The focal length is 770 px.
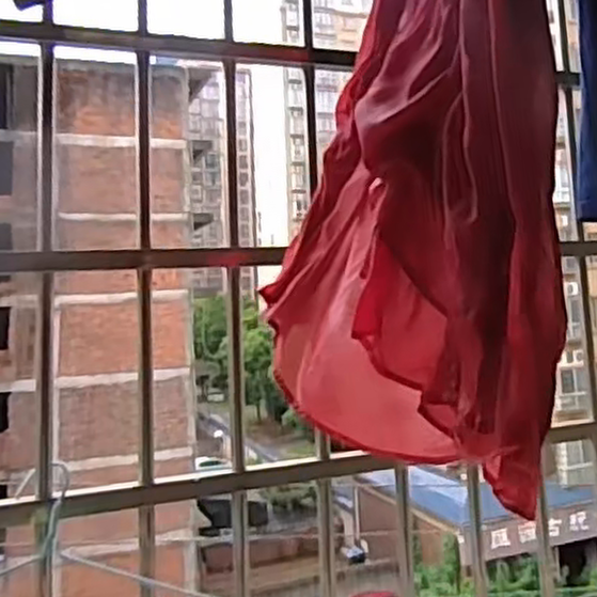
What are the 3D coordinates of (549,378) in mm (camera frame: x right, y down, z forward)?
(187, 58, 563)

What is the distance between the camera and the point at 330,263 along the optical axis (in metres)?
0.755

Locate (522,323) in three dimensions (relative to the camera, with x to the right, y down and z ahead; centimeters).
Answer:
(16.8, 1.8, 56.3)

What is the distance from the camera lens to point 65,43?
927 mm

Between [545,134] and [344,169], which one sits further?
[344,169]

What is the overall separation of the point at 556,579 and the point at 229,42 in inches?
33.99

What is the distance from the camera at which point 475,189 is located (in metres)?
0.571

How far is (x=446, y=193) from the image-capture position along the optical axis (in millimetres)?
593

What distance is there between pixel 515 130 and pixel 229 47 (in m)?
0.531

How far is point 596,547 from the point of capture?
1125mm

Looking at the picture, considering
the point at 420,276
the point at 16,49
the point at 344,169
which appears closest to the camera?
the point at 420,276

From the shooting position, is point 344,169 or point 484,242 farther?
point 344,169

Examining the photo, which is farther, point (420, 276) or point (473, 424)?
point (420, 276)

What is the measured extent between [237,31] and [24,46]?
25.8 centimetres

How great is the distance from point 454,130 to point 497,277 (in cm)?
12.4

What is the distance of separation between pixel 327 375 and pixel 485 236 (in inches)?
7.94

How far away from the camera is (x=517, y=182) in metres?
0.555

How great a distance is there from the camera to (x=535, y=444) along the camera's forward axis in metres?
0.565

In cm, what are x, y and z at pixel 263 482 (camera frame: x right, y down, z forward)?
(-3.9, 21.9, 97.6)

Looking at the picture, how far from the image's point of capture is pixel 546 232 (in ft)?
1.808

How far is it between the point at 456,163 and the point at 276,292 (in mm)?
249

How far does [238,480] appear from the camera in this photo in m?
0.978

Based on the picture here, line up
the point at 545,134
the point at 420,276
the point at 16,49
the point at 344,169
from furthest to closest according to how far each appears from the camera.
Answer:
1. the point at 16,49
2. the point at 344,169
3. the point at 420,276
4. the point at 545,134
